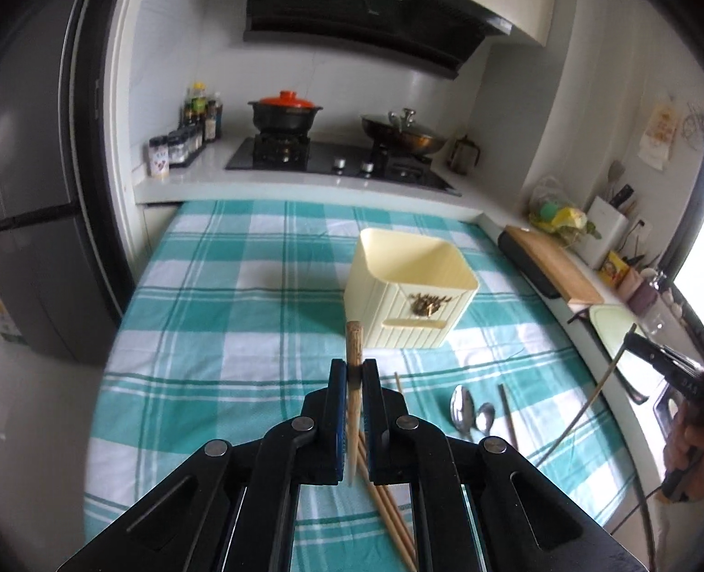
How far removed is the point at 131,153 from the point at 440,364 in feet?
2.763

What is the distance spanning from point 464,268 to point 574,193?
0.871m

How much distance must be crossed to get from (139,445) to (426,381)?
390mm

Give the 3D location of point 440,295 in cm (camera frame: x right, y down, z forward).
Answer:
(11.2, 1.1, 34.6)

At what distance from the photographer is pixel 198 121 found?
0.816m

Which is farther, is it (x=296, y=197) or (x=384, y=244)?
(x=296, y=197)

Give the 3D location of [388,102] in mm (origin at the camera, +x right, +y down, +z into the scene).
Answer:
(162, -816, 1053)

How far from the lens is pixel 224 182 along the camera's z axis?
0.622 m

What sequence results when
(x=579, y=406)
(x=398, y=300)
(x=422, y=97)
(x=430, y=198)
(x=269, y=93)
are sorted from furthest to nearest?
(x=422, y=97), (x=269, y=93), (x=430, y=198), (x=579, y=406), (x=398, y=300)

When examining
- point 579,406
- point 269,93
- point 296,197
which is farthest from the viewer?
point 269,93

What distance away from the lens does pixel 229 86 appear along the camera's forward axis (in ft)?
2.829

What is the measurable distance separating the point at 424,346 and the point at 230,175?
625mm

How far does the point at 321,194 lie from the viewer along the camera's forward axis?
70.0cm

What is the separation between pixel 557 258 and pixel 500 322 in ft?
1.198

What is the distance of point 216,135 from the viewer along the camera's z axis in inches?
36.27

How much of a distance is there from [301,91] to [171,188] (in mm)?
715

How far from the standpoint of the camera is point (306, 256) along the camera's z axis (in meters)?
0.544

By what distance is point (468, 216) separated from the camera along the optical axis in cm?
83.0

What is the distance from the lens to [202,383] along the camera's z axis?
303 millimetres

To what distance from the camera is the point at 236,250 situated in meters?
0.516

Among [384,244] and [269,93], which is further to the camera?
[269,93]

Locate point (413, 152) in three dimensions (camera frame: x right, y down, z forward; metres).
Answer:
(0.207, -0.456, 0.872)

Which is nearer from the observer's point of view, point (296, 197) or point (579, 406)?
point (579, 406)
